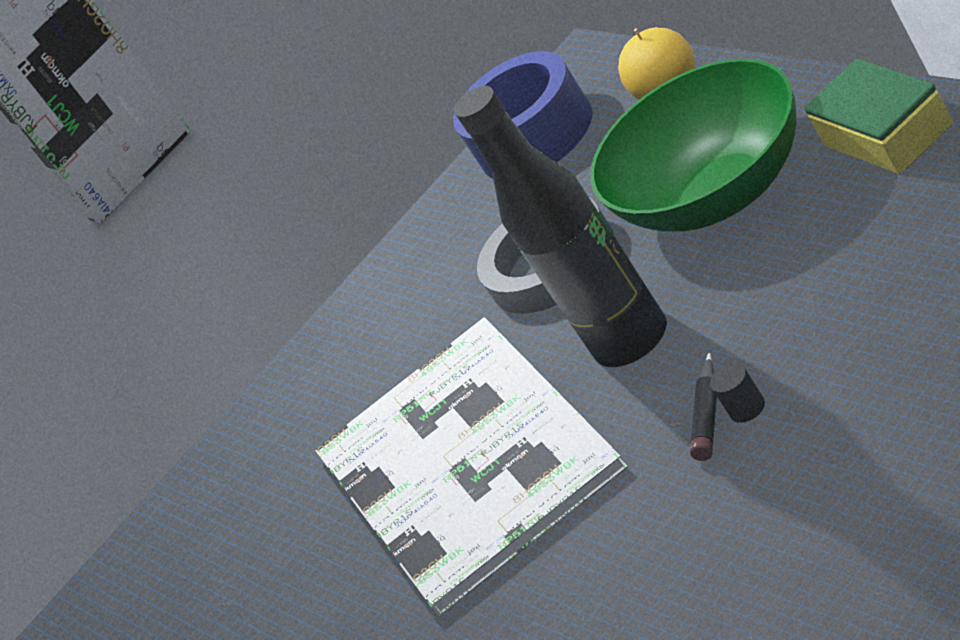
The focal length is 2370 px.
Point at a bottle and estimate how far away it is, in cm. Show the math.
Position in the image: (564, 238)
Edge pixels: (519, 248), (590, 201)
Size in pixels = sqrt((590 - 519)**2 + (248 - 201)**2) = 85 px
Actual size ~ 5.9 cm
Depth = focal length * actual size / size in pixels = 2370 * 5.9 / 85 = 164.5 cm
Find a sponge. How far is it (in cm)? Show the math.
Position in the image: (879, 115)
Edge pixels: (841, 151), (917, 78)
Size in pixels = sqrt((917 - 841)**2 + (151 - 78)**2) = 105 px
Actual size ~ 7.9 cm
Depth = focal length * actual size / size in pixels = 2370 * 7.9 / 105 = 178.3 cm
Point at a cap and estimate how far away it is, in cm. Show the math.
Position in the image: (737, 393)
Edge pixels: (722, 368), (753, 417)
Size in pixels = sqrt((753 - 722)**2 + (417 - 368)**2) = 58 px
Actual size ~ 3.8 cm
Depth = focal length * actual size / size in pixels = 2370 * 3.8 / 58 = 155.3 cm
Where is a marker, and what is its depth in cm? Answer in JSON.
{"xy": [703, 415], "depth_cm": 158.1}
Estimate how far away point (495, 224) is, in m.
1.904
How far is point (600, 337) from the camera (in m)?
1.672
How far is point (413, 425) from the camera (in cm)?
174.4
